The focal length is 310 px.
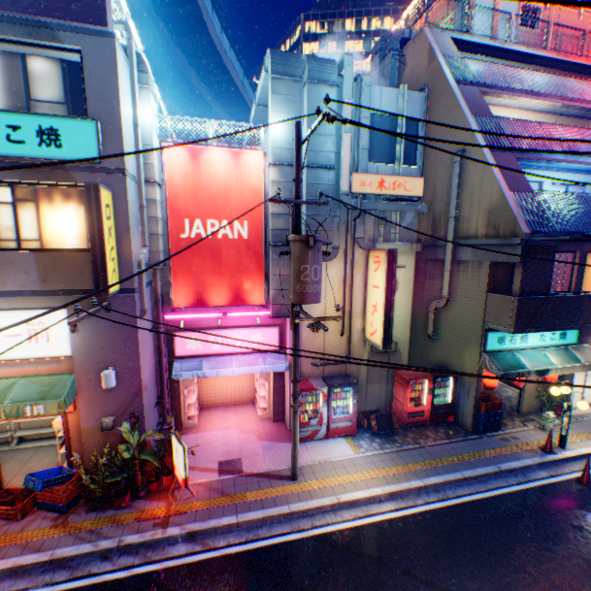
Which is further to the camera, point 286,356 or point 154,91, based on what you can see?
point 286,356

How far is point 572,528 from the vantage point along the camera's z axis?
7920 millimetres

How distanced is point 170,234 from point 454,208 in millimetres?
10468

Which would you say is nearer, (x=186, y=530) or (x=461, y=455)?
(x=186, y=530)

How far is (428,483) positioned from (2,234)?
13507mm

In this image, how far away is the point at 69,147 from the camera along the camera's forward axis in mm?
7391

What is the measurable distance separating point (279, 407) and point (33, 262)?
9137 mm

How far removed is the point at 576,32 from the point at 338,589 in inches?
1021

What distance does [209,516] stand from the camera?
794cm

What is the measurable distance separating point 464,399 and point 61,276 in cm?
1397

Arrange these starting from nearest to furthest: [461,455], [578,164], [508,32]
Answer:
[461,455]
[578,164]
[508,32]

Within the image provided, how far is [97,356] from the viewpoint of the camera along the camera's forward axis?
8.23m

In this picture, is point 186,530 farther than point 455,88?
No

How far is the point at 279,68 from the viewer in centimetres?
959

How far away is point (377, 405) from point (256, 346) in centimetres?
564

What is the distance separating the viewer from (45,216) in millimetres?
8052

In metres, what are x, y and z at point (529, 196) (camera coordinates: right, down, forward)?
(7.98, -3.36, 10.67)

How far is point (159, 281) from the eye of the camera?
9.74m

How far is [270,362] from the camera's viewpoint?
37.5 ft

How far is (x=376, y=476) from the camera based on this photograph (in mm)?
9438

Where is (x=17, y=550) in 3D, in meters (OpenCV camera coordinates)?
(-6.36, 5.86, 7.00)

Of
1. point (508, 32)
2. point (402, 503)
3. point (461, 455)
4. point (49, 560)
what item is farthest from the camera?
point (508, 32)

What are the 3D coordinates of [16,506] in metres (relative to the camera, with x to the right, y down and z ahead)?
(-7.48, 5.65, 8.20)
